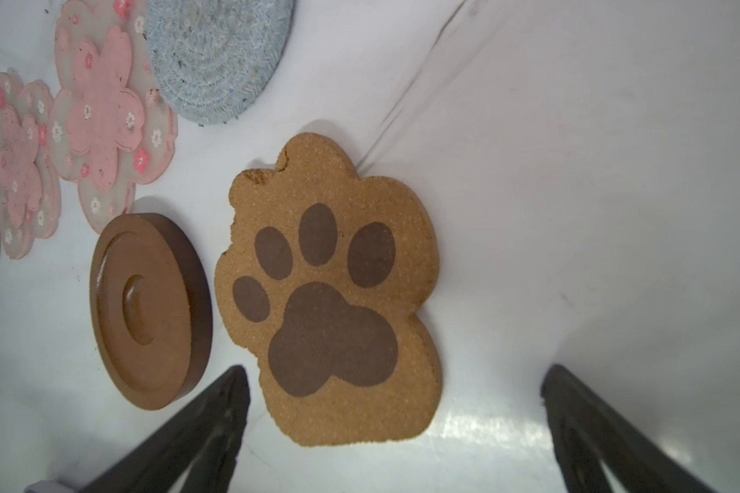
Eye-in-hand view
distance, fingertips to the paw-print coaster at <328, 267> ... 4.9cm
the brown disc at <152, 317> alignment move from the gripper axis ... left by 14.0cm / down by 4.5cm
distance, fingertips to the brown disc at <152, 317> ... 16.4cm
